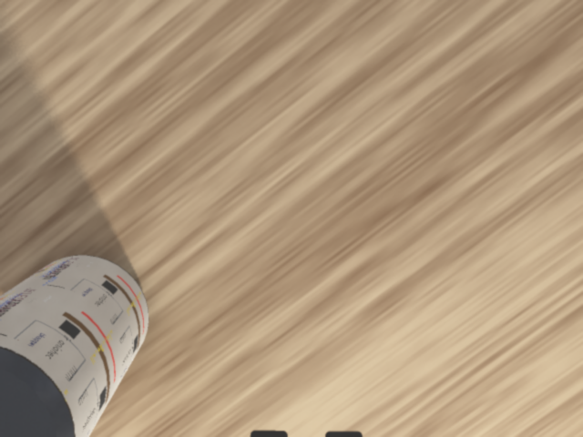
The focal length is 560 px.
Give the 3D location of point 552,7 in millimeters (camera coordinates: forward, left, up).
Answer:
(281, -130, 105)

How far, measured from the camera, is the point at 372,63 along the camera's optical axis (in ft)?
0.928

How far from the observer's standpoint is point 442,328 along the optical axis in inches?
12.19

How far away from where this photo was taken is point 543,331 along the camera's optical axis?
0.312 m

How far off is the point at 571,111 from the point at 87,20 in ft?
0.815

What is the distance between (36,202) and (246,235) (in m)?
0.109

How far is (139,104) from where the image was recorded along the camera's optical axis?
283 millimetres

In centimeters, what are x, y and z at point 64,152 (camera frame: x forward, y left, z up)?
(28.6, 11.6, 3.4)

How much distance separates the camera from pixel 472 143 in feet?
0.958

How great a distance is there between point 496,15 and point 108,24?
0.631 ft

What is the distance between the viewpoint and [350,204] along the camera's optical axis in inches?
11.64

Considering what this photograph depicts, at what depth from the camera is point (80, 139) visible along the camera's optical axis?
28.5 cm

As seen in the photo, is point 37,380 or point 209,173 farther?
point 209,173

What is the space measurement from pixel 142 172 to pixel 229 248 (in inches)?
2.35

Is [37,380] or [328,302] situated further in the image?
[328,302]

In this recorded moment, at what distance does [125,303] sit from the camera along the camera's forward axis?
267mm
